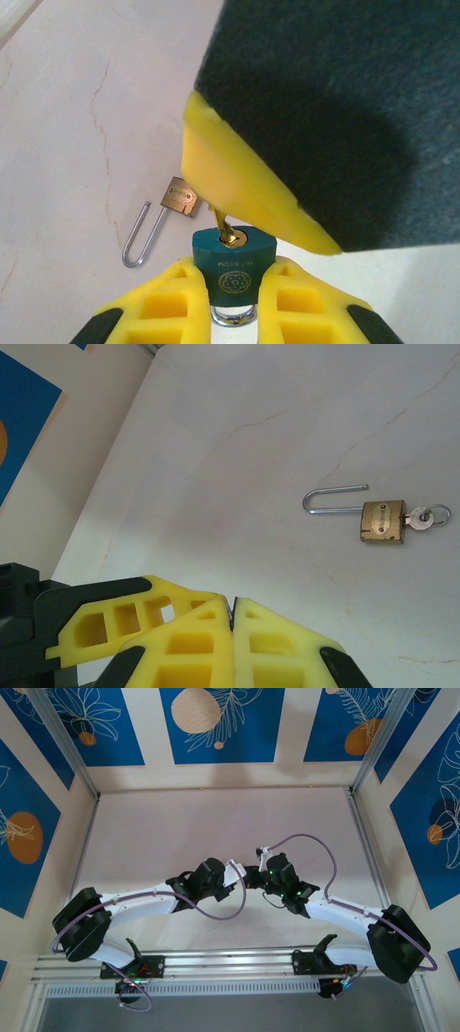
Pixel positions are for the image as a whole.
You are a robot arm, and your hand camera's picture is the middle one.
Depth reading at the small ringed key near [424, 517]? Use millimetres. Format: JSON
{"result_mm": 182}
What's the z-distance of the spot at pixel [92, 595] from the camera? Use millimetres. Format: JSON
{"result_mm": 101}
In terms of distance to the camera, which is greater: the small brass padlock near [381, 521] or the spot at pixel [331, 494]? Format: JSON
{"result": "spot at pixel [331, 494]"}
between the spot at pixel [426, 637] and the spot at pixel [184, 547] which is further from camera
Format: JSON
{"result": "spot at pixel [184, 547]"}
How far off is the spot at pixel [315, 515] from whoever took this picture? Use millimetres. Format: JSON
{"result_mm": 241}
